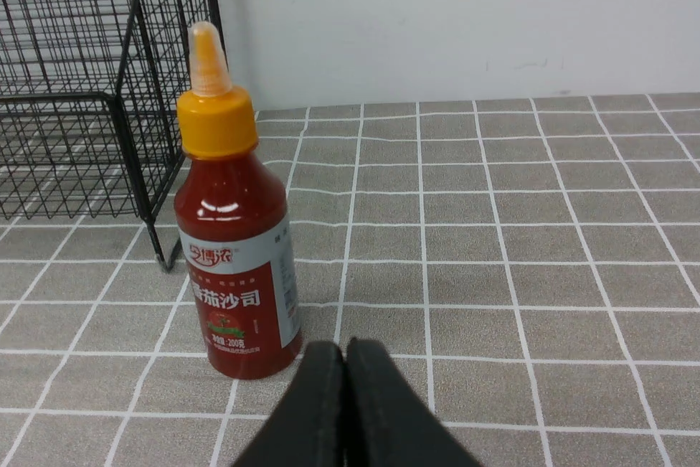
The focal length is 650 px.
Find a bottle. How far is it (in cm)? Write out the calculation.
Location: (231, 199)
Edge pixels: (175, 211), (284, 188)
Apparent span = √((284 - 175)² + (211 - 188)²) = 111 px
Real span ≈ 4.9 cm
Distance = focal length · real span / apparent span = 650 · 4.9 / 111 = 28.7 cm
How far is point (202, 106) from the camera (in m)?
0.262
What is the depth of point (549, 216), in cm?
42.5
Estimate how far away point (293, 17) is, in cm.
55.2
